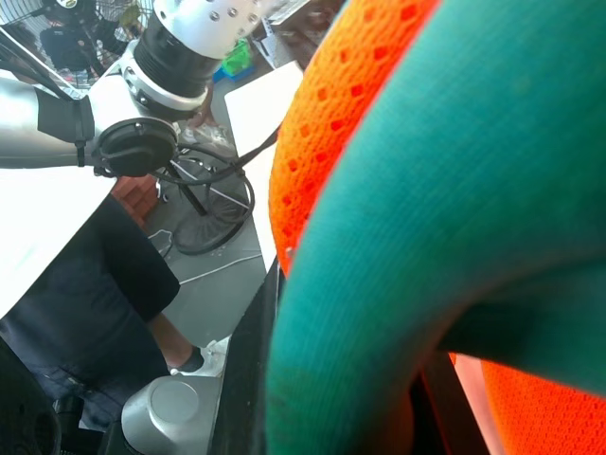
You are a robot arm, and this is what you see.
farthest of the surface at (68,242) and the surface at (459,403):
the surface at (68,242)
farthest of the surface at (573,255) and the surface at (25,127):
the surface at (25,127)
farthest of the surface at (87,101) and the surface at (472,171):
the surface at (87,101)
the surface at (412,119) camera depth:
5.1 cm
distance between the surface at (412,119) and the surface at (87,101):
29.7 cm
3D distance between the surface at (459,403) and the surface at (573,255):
3.1 cm
